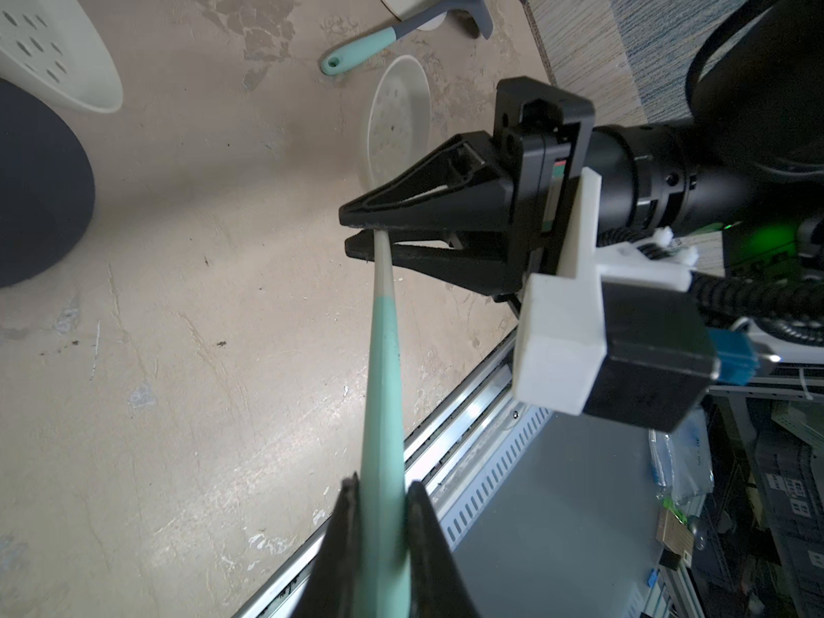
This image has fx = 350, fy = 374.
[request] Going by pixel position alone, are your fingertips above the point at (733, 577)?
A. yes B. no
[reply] A. yes
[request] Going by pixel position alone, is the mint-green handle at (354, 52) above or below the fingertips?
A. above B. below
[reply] A. above
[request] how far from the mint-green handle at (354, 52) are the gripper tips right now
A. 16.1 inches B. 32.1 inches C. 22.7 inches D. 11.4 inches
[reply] A. 16.1 inches
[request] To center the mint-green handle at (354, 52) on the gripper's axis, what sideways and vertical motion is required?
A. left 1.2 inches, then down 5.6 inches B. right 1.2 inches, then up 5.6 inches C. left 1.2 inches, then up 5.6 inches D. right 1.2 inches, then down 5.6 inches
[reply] C. left 1.2 inches, then up 5.6 inches
